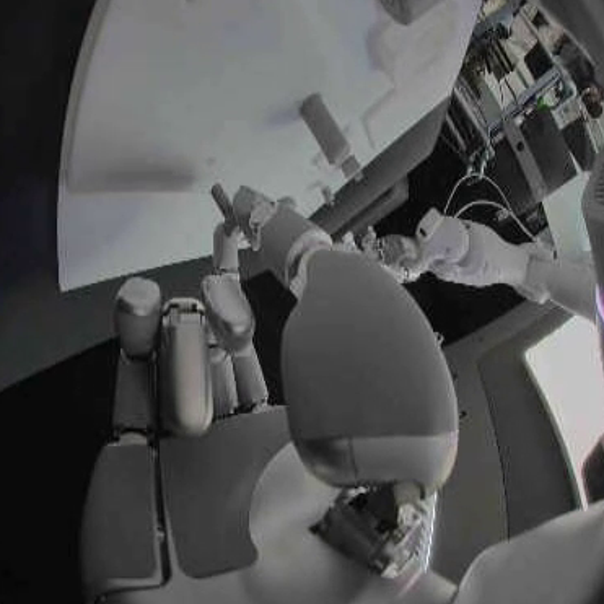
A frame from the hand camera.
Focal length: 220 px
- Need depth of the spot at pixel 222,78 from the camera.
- 7.6 cm
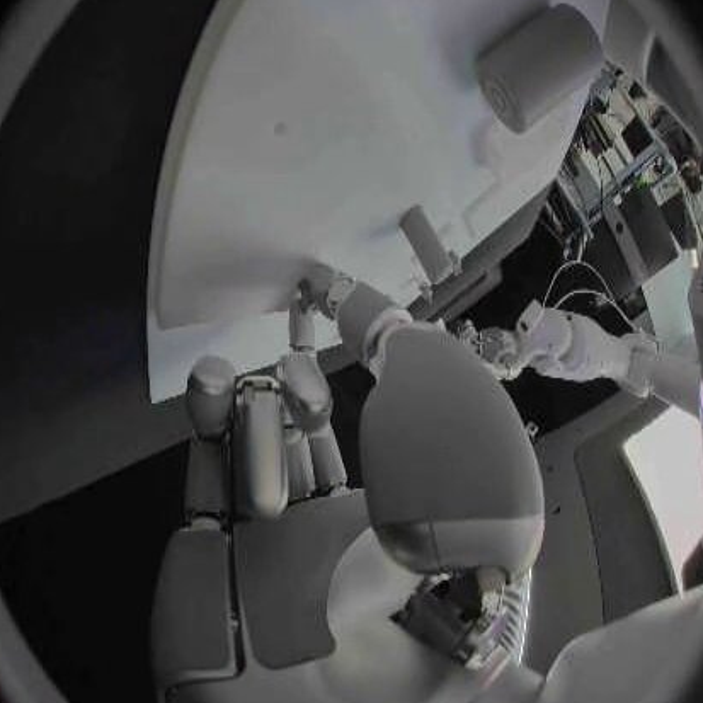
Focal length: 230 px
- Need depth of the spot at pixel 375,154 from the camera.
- 8.5 cm
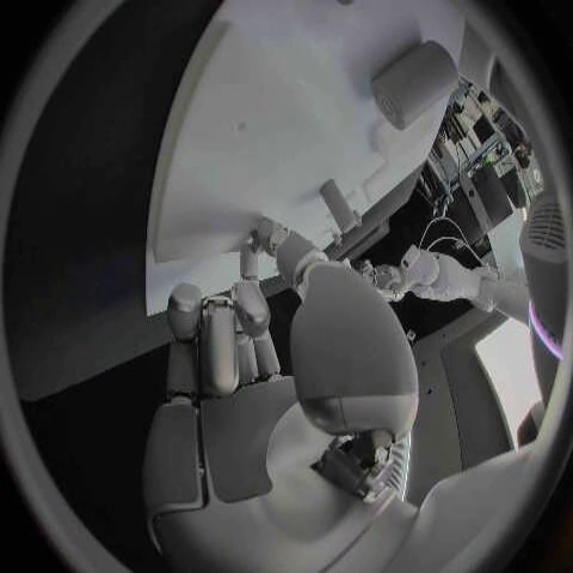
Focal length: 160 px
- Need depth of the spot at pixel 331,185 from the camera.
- 13.2 cm
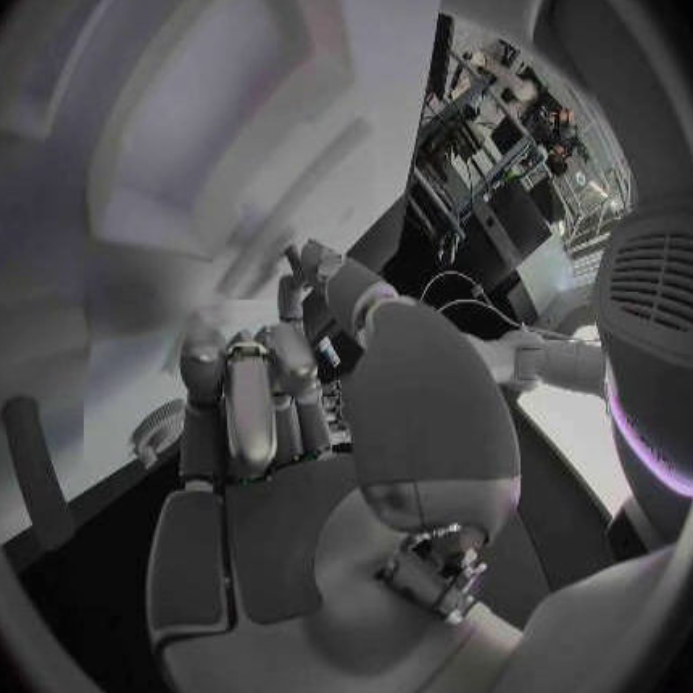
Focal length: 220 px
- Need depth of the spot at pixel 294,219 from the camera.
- 11.2 cm
